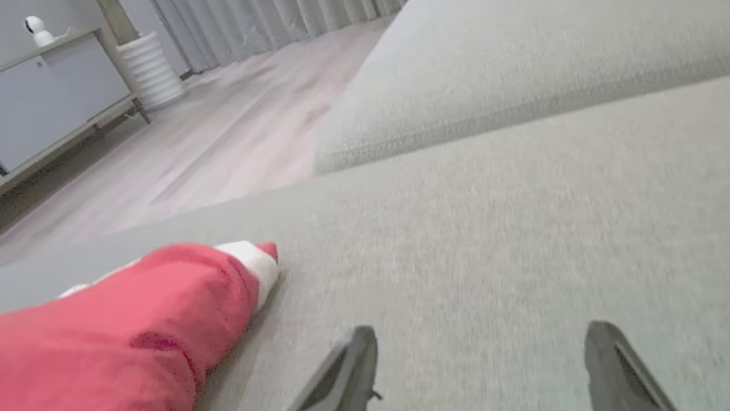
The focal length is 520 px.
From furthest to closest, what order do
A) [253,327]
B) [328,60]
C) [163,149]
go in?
[328,60] → [163,149] → [253,327]

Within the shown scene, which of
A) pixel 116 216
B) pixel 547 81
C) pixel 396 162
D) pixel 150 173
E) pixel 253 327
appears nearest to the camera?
pixel 253 327

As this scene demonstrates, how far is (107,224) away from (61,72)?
3.812 feet

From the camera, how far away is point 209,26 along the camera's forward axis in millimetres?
3951

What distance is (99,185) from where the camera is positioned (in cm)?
234.1

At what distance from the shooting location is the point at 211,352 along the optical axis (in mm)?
222

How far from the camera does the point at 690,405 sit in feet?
0.42

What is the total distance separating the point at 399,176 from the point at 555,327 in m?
0.19

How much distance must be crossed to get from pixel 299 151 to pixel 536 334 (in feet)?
5.48

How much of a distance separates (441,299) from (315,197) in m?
0.17

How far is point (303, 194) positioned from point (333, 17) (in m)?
3.57

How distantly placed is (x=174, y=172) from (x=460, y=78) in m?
1.72

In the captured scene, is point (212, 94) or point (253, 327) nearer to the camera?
point (253, 327)

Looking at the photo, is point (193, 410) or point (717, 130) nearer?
point (193, 410)

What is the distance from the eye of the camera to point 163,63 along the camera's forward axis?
341.0 cm

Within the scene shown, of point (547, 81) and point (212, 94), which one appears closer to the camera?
point (547, 81)

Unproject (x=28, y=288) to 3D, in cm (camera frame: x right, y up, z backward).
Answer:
(-24.5, -6.4, -42.7)

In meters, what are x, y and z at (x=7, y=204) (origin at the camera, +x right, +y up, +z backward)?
(-1.562, -0.016, -2.646)

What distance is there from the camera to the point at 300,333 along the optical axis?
0.23 m

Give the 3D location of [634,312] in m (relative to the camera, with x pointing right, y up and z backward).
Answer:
(0.094, -0.036, -0.166)

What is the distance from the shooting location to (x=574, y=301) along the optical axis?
7.18 inches

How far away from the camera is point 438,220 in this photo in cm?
27.2

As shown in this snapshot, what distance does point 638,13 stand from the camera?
55.6 cm
